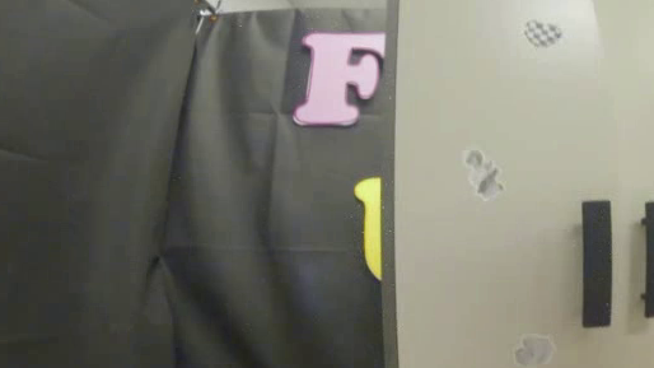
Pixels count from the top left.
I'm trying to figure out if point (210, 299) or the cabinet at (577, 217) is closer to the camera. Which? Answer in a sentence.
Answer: The closer one is the cabinet at (577, 217).
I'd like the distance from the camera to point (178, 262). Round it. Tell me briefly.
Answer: Roughly 102 centimetres.
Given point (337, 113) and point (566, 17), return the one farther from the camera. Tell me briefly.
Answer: Farther: point (337, 113)
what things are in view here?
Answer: black cloth, pink letter f, partly hidden yellow shape, pale cabinet with stickers and black handles
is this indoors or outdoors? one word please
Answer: indoors
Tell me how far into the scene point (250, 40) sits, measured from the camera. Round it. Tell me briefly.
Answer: Approximately 123 centimetres.
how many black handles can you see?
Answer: there are two black handles.
